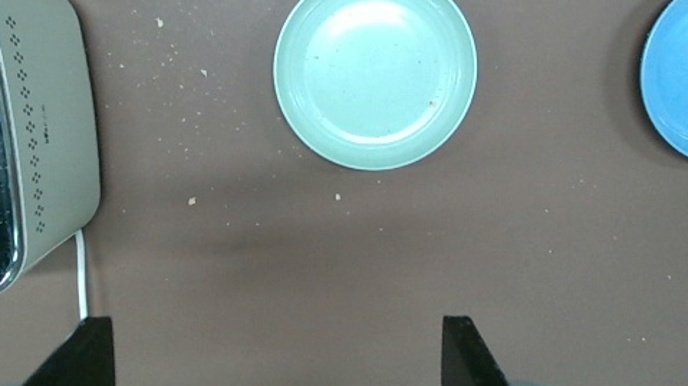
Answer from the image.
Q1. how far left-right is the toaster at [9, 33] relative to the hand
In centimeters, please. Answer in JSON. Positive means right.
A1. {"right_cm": -21.3}

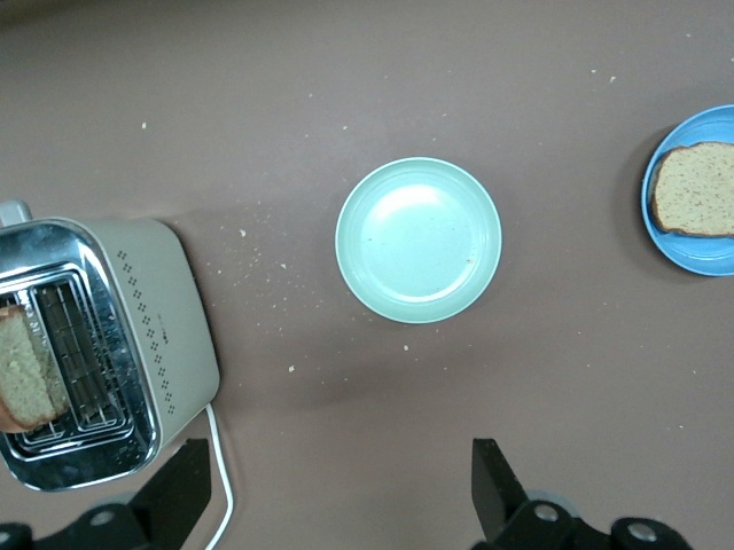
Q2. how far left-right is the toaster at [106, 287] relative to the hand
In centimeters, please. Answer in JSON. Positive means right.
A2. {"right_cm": -22.2}

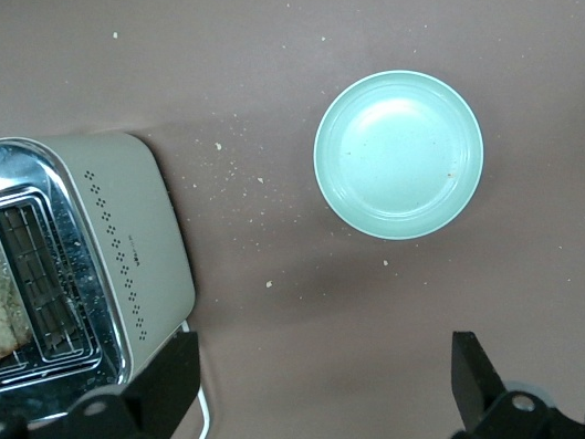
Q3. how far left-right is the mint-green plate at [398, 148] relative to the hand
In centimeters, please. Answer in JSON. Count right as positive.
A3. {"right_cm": 6.3}

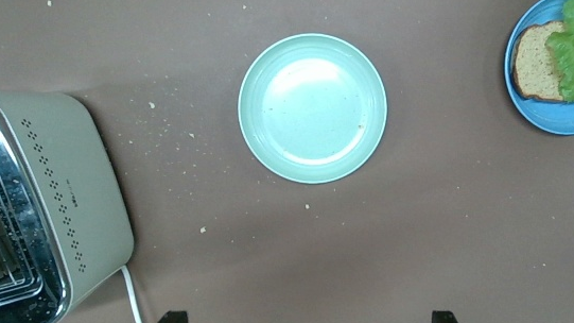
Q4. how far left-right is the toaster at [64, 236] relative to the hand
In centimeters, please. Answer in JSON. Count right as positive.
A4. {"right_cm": -26.7}

